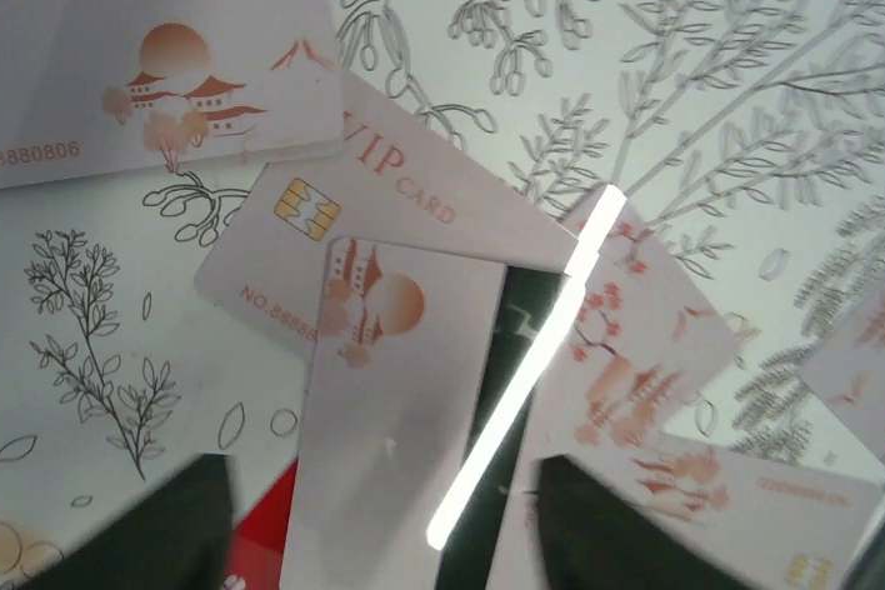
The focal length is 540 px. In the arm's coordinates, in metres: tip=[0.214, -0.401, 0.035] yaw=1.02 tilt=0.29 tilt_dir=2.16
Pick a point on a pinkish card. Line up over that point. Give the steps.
Pinkish card: at (854, 368)
Where the gripper would land: (372, 424)
Offset right in the image: about 0.120 m
Offset up in the image: about 0.006 m
Image right, in the arm's axes = (cos(yaw), sin(yaw)) = (cos(1.02), sin(1.02)) = (0.523, 0.852)
Image up, in the arm's axes = (-sin(yaw), cos(yaw)) = (-0.852, 0.523)
Move = offset right * image right + offset up * image up = 0.120 * (0.523, 0.852) + 0.006 * (-0.852, 0.523) = (0.058, 0.105) m
Goal = tip + move = (0.214, -0.401) + (0.058, 0.105) = (0.272, -0.296) m
Length of the move = sqrt(0.058^2 + 0.105^2) = 0.120 m
Lined up to begin with (within 0.02 m)? 0.120 >= 0.02, so no
